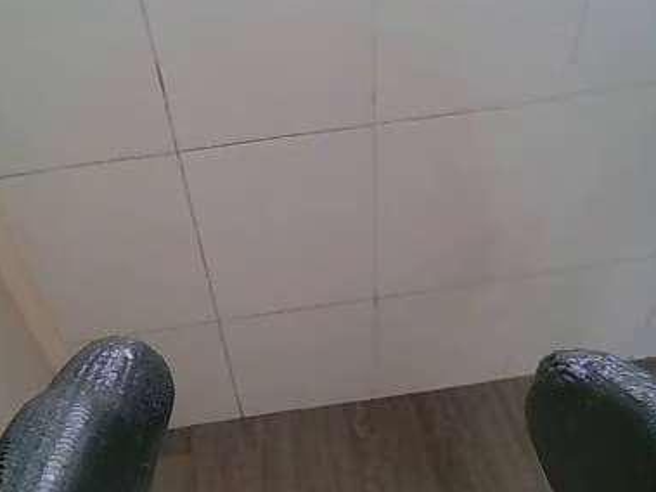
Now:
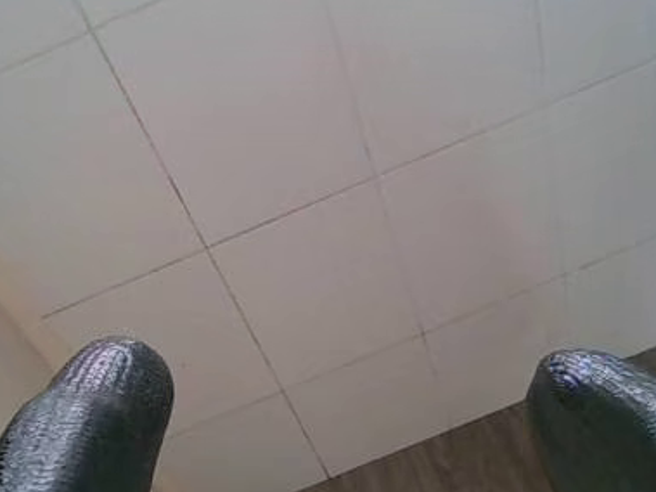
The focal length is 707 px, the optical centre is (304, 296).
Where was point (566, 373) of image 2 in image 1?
on the gripper
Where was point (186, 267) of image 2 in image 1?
[151, 167]
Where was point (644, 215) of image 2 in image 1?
[621, 237]
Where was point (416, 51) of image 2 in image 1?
[454, 2]
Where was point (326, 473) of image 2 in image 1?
[240, 412]
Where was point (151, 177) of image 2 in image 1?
[138, 59]
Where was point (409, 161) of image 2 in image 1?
[412, 119]
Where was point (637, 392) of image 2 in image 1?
on the gripper
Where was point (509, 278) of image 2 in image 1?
[475, 264]
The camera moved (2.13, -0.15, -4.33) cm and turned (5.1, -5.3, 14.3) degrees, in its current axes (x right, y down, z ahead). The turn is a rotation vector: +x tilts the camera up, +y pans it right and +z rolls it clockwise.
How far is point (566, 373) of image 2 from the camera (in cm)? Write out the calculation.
Match in image 1: it moves with the camera, so can't triangulate
Depth by eye ≈ 9.5 cm
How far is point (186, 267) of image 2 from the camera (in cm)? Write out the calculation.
Match in image 1: (151, 167)
Lens distortion: small
Corrected for the turn = (151, 167) rotated by (-5.1, 5.3, -14.3) degrees = (200, 265)
Disparity in x = 200 − 186 = 14 px
Pixels from centre = 200 − 304 = -104 px
Depth = (focal length × move right − pixels from centre × move ahead) ÷ disparity = (707 × 2.13 − (-104) × (-4.33)) ÷ 14 = (1505.91 − 450.32) ÷ 14 = 1055.59 ÷ 14 = 75.4 cm
